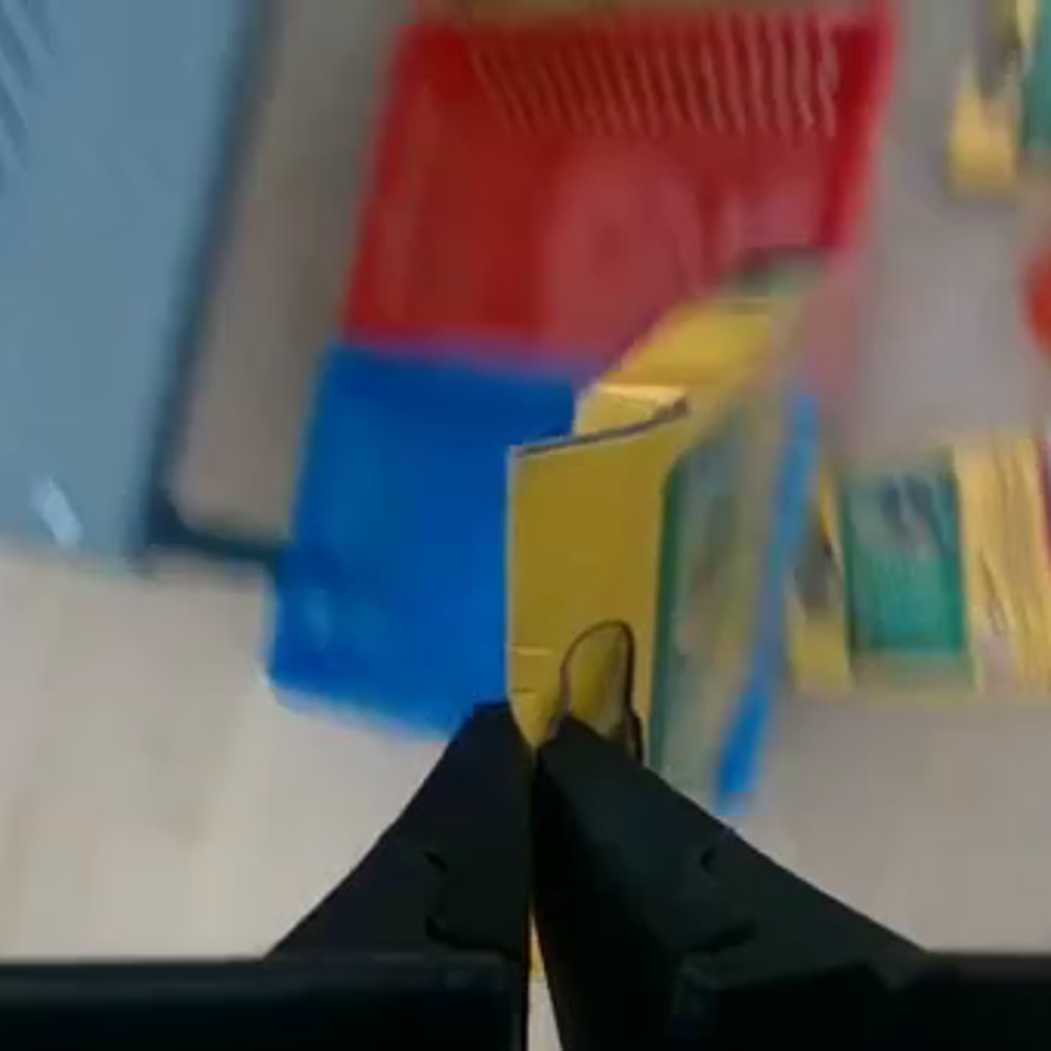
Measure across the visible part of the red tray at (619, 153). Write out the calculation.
Physical size ≈ 15.6 cm
Edge pixels: (372, 195), (867, 175)
Size in the image = √((867 − 372)² + (195 − 175)²) = 495 px
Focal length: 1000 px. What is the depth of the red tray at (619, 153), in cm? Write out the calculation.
Depth = focal length × physical size ÷ size in the image = 1000 × 15.6 ÷ 495 = 31.5 cm
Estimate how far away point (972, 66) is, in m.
0.303
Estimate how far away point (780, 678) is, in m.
0.315
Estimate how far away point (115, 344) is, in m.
0.254
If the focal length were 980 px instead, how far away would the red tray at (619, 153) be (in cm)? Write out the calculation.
Depth = focal length × physical size ÷ size in the image = 980 × 15.6 ÷ 495 = 30.9 cm
